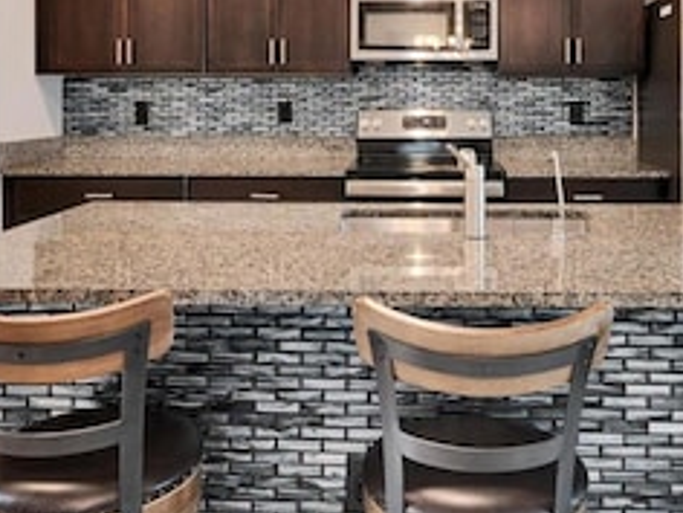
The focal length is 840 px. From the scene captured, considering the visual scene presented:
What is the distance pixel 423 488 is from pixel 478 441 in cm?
18

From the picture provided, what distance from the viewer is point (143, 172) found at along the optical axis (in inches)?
173

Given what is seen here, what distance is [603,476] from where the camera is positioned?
190cm

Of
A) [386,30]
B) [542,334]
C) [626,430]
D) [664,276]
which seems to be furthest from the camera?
[386,30]

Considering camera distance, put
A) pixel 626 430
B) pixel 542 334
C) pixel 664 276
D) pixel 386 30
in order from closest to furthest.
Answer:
pixel 542 334 → pixel 664 276 → pixel 626 430 → pixel 386 30

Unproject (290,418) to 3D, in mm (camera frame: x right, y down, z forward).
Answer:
(-102, 345, 1969)

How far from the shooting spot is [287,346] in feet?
6.37

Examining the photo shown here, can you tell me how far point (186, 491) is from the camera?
5.57ft

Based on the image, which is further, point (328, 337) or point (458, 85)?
point (458, 85)

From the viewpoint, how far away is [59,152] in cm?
471

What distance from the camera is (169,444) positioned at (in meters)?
1.72

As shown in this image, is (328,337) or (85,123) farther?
(85,123)

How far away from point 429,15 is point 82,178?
1908 mm

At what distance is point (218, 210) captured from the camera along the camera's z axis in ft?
8.37

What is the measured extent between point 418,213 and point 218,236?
759mm

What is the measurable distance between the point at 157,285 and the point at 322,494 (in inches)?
26.2

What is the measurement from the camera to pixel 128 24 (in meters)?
4.41

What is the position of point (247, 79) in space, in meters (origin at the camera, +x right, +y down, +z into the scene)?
(-0.51, -0.99, 4.62)

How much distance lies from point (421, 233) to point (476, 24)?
2284 millimetres

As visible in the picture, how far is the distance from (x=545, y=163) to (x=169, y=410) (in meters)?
3.01

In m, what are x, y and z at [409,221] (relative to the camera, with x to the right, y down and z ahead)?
(0.20, -0.11, 2.36)

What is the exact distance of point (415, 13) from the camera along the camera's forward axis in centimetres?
415

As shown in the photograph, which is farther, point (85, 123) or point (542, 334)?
point (85, 123)
